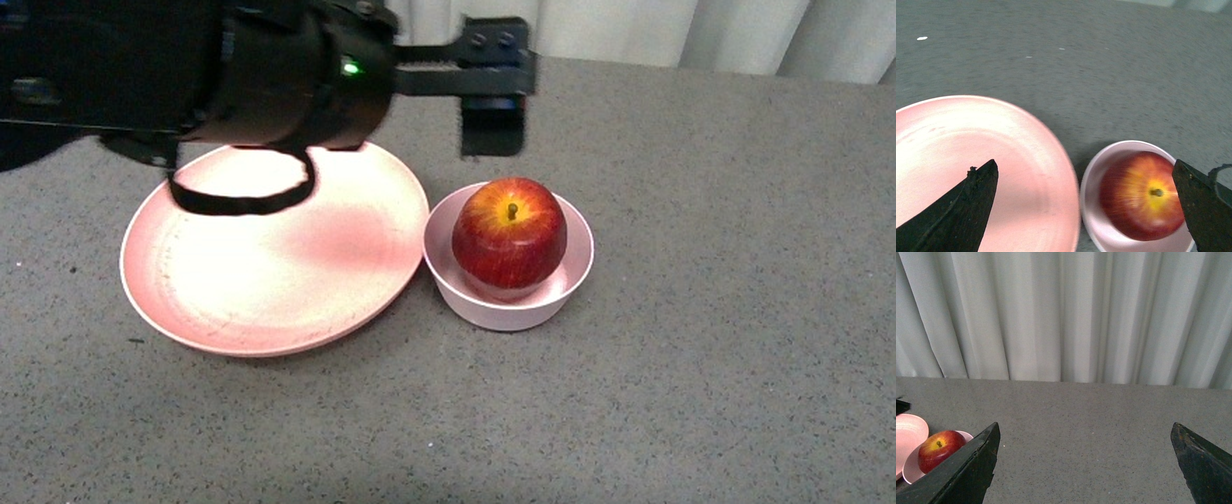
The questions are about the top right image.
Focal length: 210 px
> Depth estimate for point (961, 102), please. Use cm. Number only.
21.9
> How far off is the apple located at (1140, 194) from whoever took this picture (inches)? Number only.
6.8
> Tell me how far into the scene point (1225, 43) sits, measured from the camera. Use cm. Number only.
40.6
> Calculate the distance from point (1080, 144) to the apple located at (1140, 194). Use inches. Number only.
4.1
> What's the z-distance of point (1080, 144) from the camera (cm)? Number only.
26.0
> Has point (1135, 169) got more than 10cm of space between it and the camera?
yes
